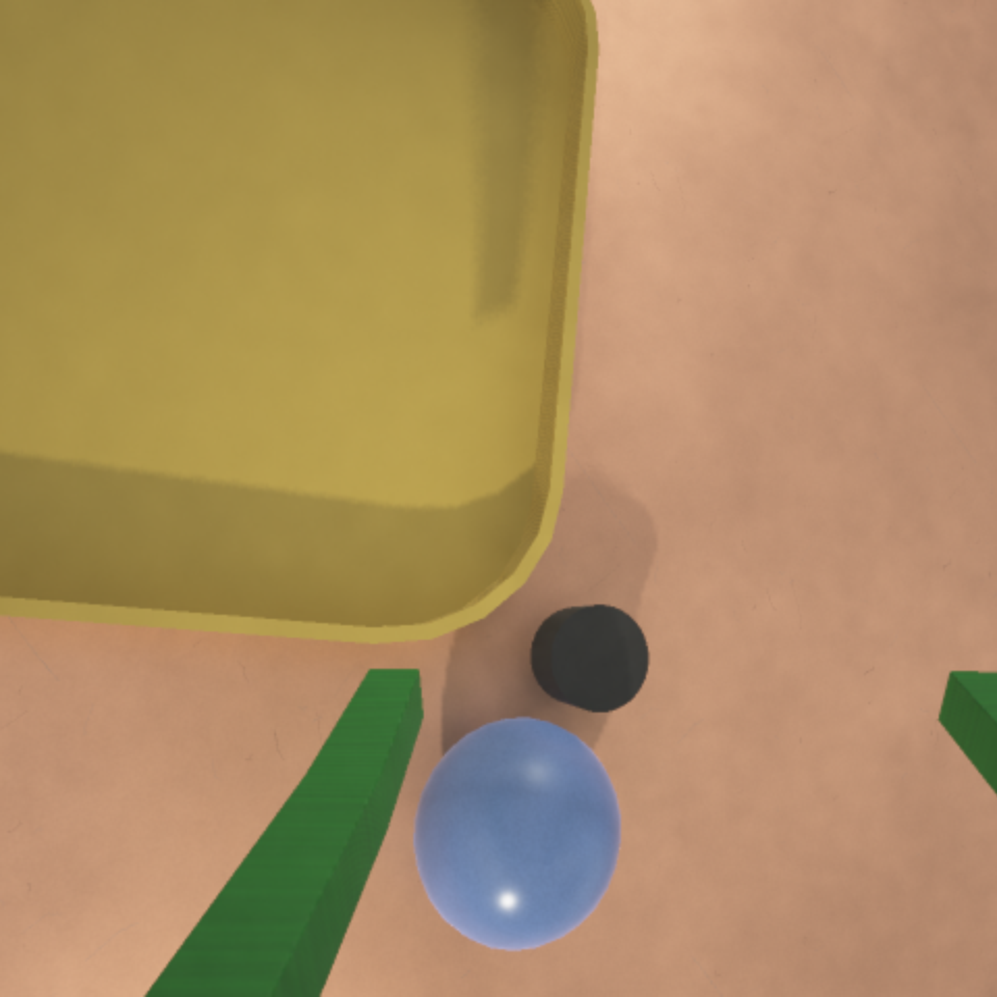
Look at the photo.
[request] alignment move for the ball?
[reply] 3.3 cm to the left, 4.0 cm down
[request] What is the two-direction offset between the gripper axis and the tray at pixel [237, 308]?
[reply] 12.0 cm to the left, 6.5 cm up
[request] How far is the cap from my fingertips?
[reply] 6.3 cm
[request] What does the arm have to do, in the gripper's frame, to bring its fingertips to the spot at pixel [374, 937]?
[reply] 7.4 cm to the left, 9.3 cm down, 1.8 cm forward
